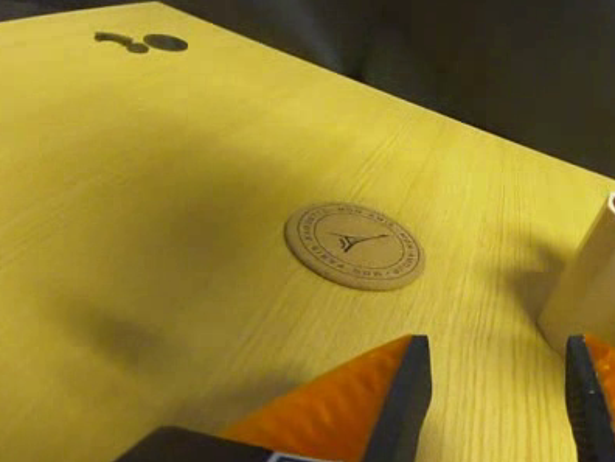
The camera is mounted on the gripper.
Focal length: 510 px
Depth reading at the round brown coaster at x=356, y=245 in centimetres?
32.9 cm
Taking depth into account, what's the distance between point x=252, y=369 and the round brown coaster at x=356, y=245 in centimetres?
13.5 cm
Between point x=569, y=308 and point x=225, y=154, what's closest to the camera?
point x=569, y=308
Let me know the depth of point x=252, y=369. (Unit: centimetres)
22.6 cm
In this picture, how far from the camera is point x=458, y=353 in centimetres?
25.6 cm
